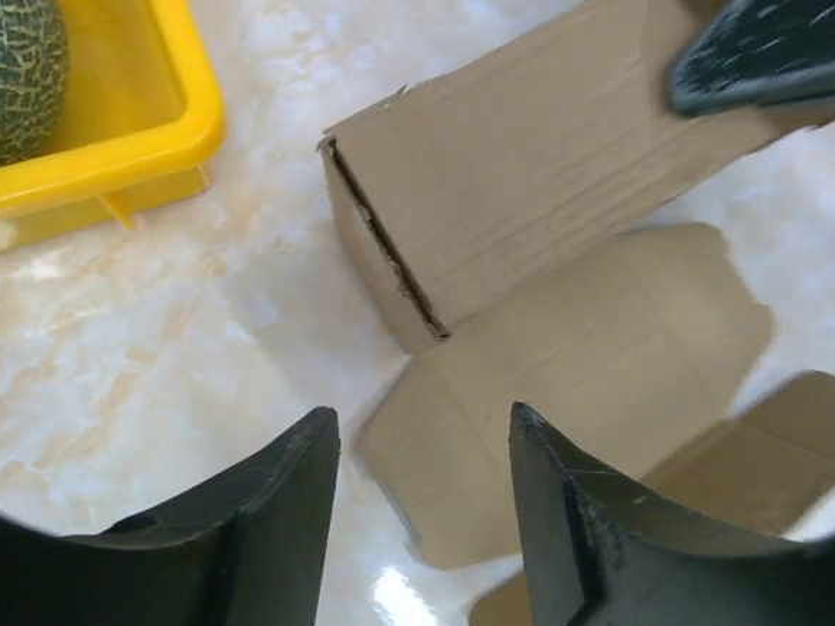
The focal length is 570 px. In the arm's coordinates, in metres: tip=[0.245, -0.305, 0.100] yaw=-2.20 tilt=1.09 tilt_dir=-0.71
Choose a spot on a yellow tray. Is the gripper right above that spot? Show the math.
Yellow tray: pixel (137, 137)
Where the gripper would land: (392, 438)
Error right in the image ≈ -0.088 m
Error up in the image ≈ 0.089 m
Image right, in the arm's axes = (cos(yaw), sin(yaw)) = (cos(-2.20), sin(-2.20)) = (-0.589, -0.808)
Image up, in the arm's axes = (-sin(yaw), cos(yaw)) = (0.808, -0.589)
Move = error right * image right + error up * image up = -0.088 * (-0.589, -0.808) + 0.089 * (0.808, -0.589) = (0.124, 0.019) m
New position = tip + move = (0.245, -0.305) + (0.124, 0.019) = (0.369, -0.286) m
Distance to move = sqrt(0.124^2 + 0.019^2) = 0.125 m
Lined up (within 0.02 m)? 0.125 >= 0.02, so no
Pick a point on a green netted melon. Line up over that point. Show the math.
Green netted melon: pixel (9, 43)
Where the gripper would land: (392, 438)
Error right in the image ≈ -0.121 m
Error up in the image ≈ 0.107 m
Image right, in the arm's axes = (cos(yaw), sin(yaw)) = (cos(-2.20), sin(-2.20)) = (-0.589, -0.808)
Image up, in the arm's axes = (-sin(yaw), cos(yaw)) = (0.808, -0.589)
Move = error right * image right + error up * image up = -0.121 * (-0.589, -0.808) + 0.107 * (0.808, -0.589) = (0.158, 0.035) m
New position = tip + move = (0.245, -0.305) + (0.158, 0.035) = (0.403, -0.270) m
Distance to move = sqrt(0.158^2 + 0.035^2) = 0.162 m
Lined up before the move (within 0.02 m)? 0.162 >= 0.02, so no
